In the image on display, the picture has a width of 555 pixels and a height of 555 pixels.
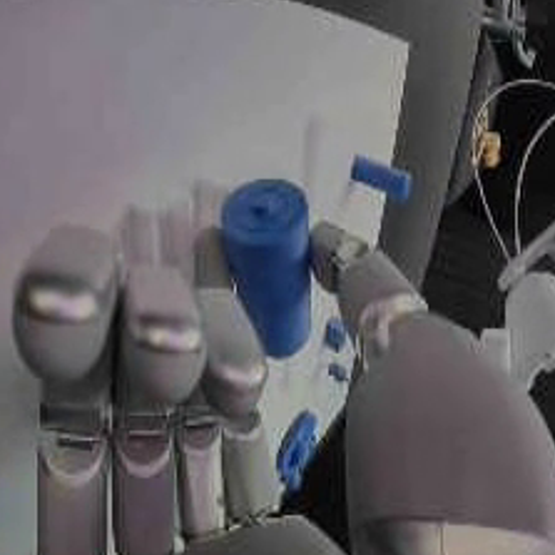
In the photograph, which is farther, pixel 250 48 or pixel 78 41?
pixel 250 48

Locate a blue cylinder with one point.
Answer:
(270, 260)

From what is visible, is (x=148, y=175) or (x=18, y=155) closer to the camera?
(x=18, y=155)

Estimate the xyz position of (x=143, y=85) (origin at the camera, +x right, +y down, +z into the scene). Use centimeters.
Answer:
(-4.7, -5.5, 10.7)

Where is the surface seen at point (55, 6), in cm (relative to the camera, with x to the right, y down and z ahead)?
(-6.4, -6.6, 7.5)

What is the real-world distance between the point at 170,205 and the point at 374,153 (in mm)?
199

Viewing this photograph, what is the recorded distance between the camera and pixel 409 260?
0.527m

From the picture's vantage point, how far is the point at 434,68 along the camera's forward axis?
14.02 inches

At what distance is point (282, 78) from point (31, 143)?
118mm

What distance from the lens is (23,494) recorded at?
102mm

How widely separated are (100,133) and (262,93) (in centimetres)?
8.0

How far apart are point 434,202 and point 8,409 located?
616 mm

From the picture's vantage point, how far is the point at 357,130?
237 millimetres

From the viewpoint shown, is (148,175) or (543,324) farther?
(543,324)

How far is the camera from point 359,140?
245mm

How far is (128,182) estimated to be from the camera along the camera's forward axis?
0.373ft

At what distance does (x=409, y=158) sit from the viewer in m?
0.369

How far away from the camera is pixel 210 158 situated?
14.1cm
